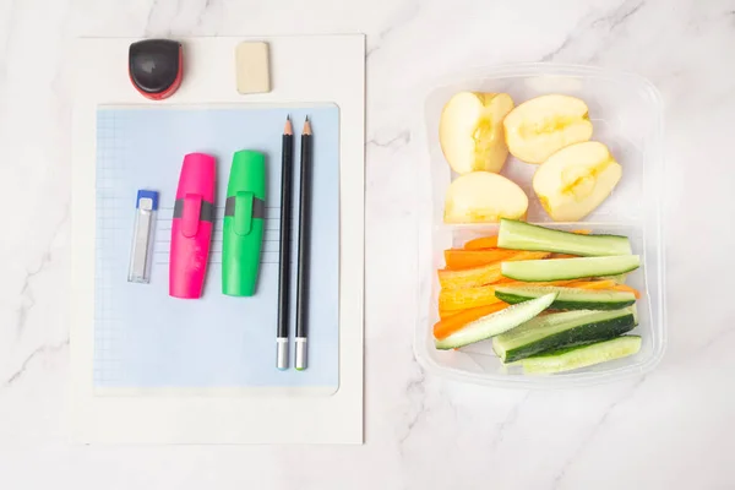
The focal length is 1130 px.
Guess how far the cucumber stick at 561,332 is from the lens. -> Looks like 767 millimeters.
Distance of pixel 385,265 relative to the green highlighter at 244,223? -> Somewhere around 109 millimeters.
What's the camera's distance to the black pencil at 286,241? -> 821 millimeters.
